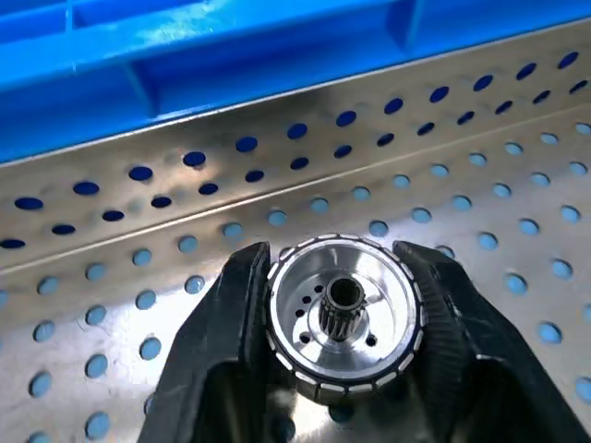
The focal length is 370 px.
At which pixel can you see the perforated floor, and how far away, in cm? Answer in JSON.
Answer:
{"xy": [518, 185], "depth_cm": 12.9}

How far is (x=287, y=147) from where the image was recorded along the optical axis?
11.4cm

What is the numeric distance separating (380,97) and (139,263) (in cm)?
9.3

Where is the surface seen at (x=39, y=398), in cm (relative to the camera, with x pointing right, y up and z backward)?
(-6.9, -4.9, -9.9)

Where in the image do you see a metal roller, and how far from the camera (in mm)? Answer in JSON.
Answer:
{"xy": [344, 314], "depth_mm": 77}

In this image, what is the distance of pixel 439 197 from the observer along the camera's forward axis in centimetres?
12.9

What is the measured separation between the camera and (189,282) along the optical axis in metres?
0.12

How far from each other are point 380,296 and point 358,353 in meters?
0.01

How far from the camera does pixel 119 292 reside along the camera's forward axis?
0.376ft

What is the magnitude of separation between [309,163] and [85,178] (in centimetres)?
6.8

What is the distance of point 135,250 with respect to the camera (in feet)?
0.40

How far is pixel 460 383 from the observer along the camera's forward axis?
63mm

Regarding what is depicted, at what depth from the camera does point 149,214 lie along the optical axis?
4.72 inches

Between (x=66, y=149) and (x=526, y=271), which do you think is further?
(x=526, y=271)

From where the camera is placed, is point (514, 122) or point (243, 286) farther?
point (514, 122)

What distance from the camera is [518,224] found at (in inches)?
4.77

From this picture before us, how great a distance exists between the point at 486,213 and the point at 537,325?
1.53 inches

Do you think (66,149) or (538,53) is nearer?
(66,149)

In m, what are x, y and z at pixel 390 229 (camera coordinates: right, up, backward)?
(0.035, -0.003, -0.124)
